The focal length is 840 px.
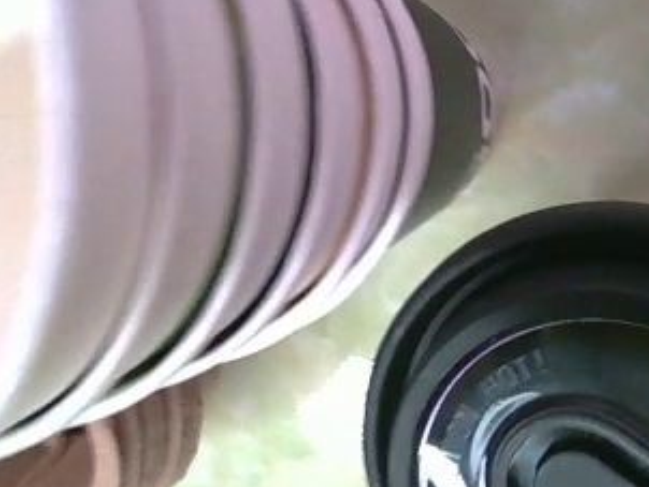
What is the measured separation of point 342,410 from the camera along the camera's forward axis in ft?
0.938

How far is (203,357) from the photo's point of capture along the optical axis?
0.128 m

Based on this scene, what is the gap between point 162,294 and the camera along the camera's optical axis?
93 mm

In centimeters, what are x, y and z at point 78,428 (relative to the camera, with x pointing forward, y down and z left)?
(28.3, 6.0, 8.0)

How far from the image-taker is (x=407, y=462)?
0.142m

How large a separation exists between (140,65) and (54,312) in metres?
0.024

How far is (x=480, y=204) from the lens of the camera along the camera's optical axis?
254mm

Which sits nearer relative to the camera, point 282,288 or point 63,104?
point 63,104

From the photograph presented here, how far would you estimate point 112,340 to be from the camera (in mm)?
90

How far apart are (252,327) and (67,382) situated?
0.125 feet

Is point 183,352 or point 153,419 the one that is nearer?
point 183,352

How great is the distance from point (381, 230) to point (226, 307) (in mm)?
49

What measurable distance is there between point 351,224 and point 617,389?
4.9 cm

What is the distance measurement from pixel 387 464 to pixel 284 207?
6.0 centimetres

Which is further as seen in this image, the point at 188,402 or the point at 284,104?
the point at 188,402

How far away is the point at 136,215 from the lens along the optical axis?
0.082 m

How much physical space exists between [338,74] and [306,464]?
20.3 cm

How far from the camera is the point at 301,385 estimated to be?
0.956 feet

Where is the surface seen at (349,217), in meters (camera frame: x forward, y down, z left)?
(0.133, -0.004, -0.004)

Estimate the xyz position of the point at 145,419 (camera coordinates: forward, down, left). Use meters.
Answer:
(0.236, 0.048, 0.049)

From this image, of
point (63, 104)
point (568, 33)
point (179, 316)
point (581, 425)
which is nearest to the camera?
point (63, 104)

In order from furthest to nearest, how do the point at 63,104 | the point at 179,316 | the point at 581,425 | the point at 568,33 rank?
the point at 568,33
the point at 581,425
the point at 179,316
the point at 63,104

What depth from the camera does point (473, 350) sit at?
13.3cm
